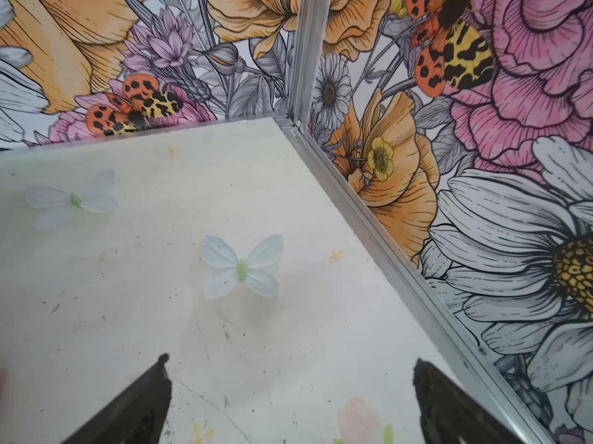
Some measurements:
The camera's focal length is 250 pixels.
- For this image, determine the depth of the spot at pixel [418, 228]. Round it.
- 38cm.
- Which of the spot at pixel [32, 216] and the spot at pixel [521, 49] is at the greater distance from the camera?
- The spot at pixel [32, 216].
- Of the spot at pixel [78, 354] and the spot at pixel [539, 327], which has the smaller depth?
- The spot at pixel [78, 354].
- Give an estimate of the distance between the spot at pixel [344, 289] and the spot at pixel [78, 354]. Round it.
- 28cm.
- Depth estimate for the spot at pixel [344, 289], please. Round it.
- 30cm.
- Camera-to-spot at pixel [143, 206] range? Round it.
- 33cm.
